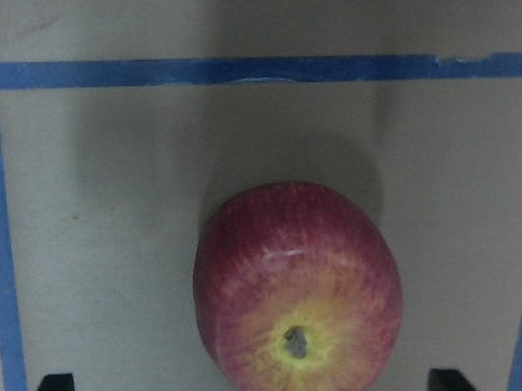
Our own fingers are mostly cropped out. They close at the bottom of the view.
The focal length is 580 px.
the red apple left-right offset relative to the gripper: 1.8cm to the right.
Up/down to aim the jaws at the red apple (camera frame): Up.
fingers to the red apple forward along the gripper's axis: 2.8cm.
